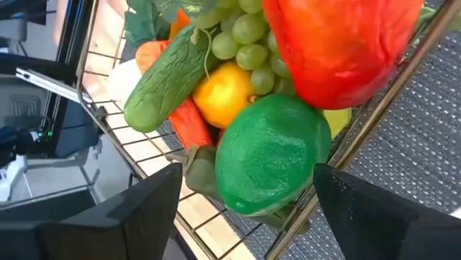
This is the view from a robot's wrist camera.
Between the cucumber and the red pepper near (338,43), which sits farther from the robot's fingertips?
the cucumber
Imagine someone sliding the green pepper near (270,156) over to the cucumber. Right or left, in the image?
left
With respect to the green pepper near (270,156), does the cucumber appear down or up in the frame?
up
